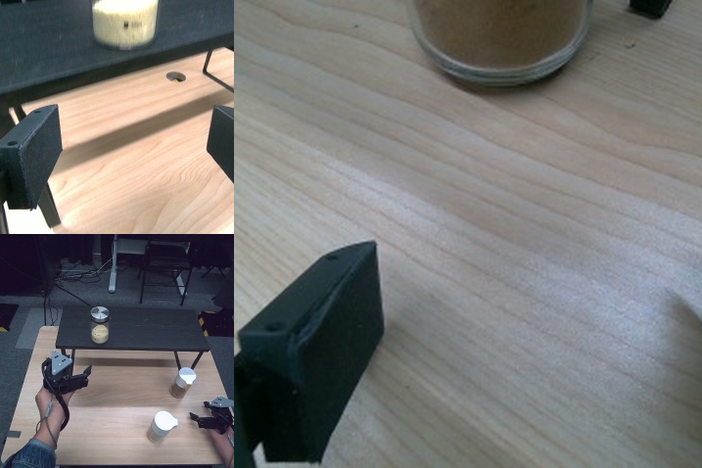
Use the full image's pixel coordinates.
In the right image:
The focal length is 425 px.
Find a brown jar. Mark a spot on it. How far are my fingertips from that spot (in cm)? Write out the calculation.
Where the fingertips would meet: pixel (535, 267), depth ~ 11.2 cm
Brown jar: pixel (500, 34), depth ~ 12.7 cm
Forward = object depth - fingertip depth = 12.7 - 11.2 = 1.5 cm
Right of the fingertips ~ -0.9 cm
Down from the fingertips ~ -6.9 cm
Total distance = sqrt(forward**2 + right**2 + down**2) = sqrt(1.5**2 + (-0.9)**2 + (-6.9)**2) = 7.1 cm
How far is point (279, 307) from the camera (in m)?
0.064
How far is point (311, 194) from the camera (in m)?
0.128
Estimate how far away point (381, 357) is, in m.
0.105
